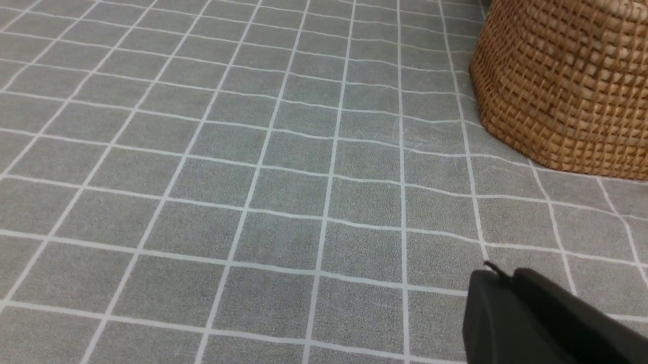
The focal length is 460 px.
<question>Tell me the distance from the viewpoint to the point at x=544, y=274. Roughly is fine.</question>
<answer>26 cm</answer>
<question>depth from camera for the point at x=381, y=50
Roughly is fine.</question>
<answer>43 cm</answer>
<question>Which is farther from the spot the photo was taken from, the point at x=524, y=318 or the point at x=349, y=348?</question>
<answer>the point at x=349, y=348</answer>
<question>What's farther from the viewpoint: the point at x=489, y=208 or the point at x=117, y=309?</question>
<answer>the point at x=489, y=208</answer>
